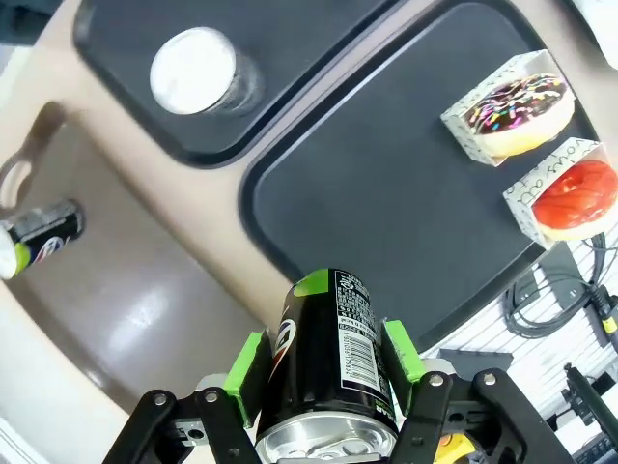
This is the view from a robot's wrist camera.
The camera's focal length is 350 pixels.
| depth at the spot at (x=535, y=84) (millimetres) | 204 |
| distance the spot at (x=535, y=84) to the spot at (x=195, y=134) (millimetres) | 297 |
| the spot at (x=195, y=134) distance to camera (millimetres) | 312 |
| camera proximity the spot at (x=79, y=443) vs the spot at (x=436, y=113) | spot at (x=436, y=113) |
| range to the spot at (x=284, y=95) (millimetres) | 296 |
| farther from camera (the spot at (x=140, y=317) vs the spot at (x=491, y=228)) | spot at (x=140, y=317) |
